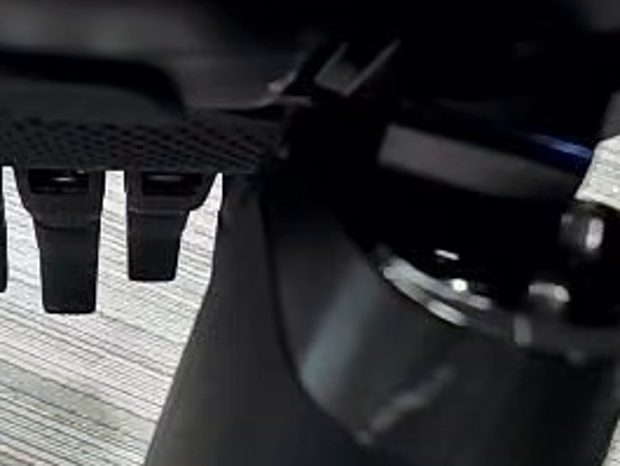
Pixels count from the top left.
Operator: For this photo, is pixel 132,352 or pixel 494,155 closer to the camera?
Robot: pixel 494,155
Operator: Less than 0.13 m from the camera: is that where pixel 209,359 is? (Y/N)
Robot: Y
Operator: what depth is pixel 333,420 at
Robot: 0.062 m
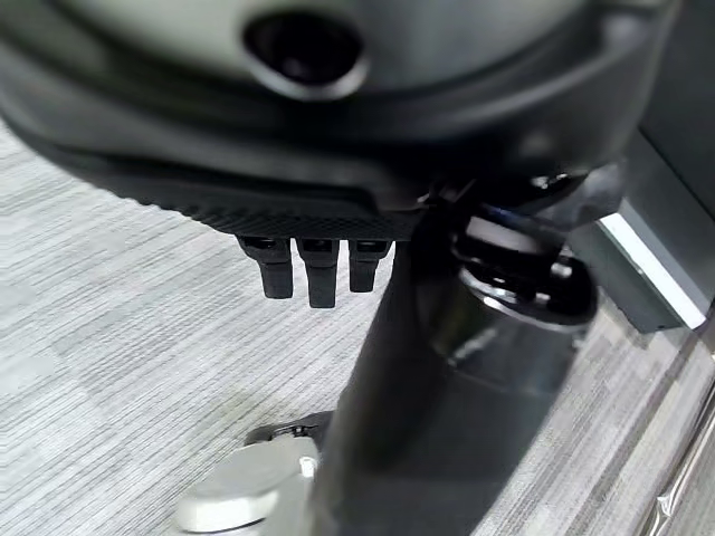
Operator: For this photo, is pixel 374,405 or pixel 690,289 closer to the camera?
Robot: pixel 374,405
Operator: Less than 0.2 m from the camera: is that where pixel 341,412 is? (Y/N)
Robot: Y
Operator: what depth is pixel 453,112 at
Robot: 0.052 m
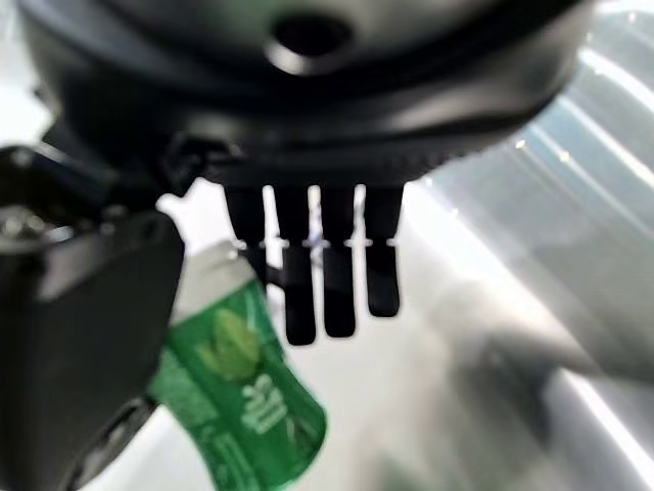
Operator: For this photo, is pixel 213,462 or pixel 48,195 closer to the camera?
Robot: pixel 48,195
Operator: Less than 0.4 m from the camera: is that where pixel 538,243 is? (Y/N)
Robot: Y
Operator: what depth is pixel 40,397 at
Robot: 0.054 m
